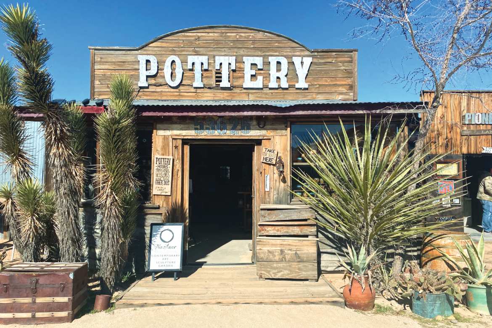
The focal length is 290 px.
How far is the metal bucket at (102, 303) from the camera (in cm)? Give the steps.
Edges: (94, 302), (110, 302)
Actual size ≈ 23.0 cm
Size in the image = 110 − 94 = 16 px
Distance from the camera = focal length × actual size ÷ size in the image = 290 × 23.0 ÷ 16 = 416.9 cm
